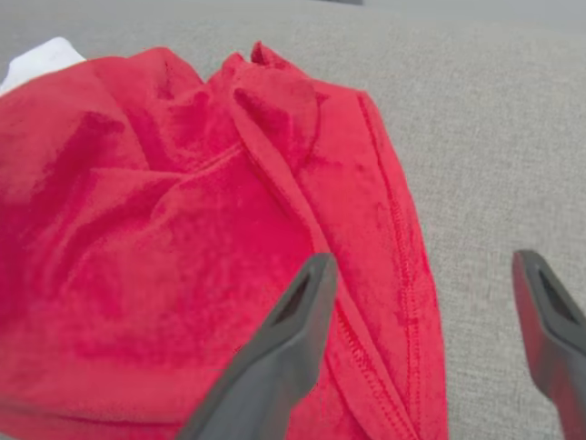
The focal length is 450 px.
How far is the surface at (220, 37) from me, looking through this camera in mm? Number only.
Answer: 400
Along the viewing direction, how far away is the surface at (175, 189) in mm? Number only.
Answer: 233
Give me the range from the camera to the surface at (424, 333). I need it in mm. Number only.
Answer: 207
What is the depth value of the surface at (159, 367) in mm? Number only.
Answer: 204
